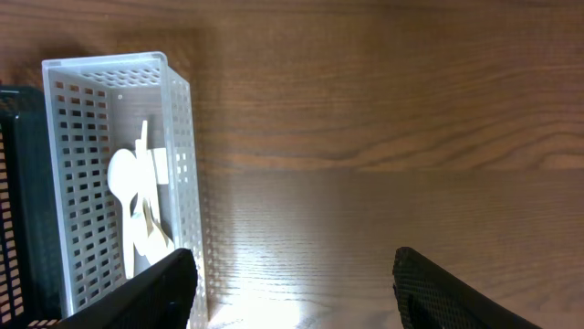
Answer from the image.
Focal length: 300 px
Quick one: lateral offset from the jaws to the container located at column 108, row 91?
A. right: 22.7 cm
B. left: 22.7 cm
B
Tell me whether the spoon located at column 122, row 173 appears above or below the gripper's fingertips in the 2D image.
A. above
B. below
A
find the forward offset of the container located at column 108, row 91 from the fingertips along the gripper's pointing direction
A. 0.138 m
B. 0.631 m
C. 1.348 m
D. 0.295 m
D
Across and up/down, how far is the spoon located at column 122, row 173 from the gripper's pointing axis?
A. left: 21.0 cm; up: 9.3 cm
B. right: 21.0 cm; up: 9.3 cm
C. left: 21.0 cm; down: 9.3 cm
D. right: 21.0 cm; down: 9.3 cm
C
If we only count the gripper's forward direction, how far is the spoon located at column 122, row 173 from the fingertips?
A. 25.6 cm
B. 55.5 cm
A
